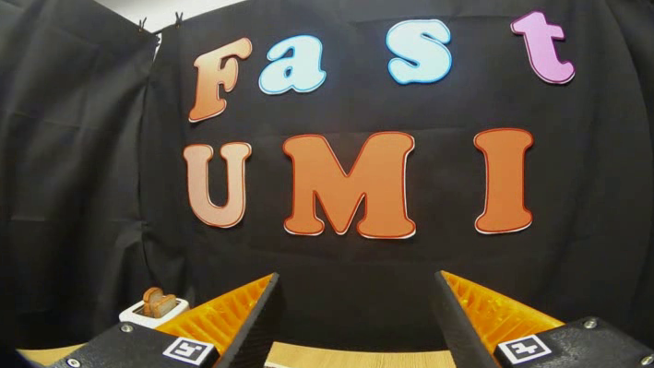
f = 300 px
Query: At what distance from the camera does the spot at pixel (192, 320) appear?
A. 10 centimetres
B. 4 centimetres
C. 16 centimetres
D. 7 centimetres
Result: A
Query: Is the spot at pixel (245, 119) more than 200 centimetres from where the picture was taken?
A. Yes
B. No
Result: B
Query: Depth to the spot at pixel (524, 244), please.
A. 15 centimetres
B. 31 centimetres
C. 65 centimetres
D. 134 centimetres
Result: C
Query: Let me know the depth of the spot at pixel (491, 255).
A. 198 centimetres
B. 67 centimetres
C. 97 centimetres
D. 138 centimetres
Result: B
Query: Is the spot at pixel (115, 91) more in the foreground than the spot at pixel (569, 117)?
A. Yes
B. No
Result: B
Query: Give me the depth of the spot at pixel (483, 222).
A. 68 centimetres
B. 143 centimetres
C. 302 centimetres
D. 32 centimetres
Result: A
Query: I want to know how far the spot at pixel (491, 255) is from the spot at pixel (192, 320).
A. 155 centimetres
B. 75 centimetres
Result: B
